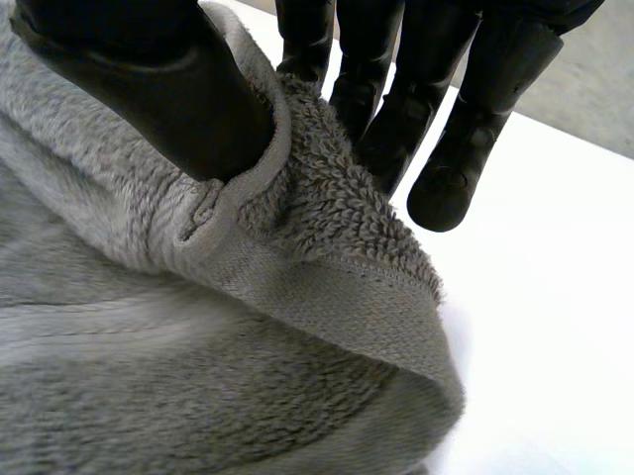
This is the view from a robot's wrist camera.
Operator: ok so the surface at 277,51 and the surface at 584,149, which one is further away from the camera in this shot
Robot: the surface at 277,51
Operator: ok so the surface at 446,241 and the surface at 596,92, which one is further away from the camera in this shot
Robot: the surface at 596,92
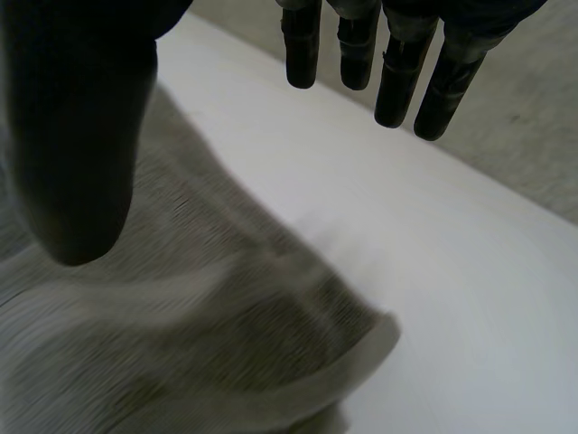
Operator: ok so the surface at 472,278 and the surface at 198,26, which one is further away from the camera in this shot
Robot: the surface at 198,26
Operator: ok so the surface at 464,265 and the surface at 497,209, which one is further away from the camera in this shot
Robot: the surface at 497,209
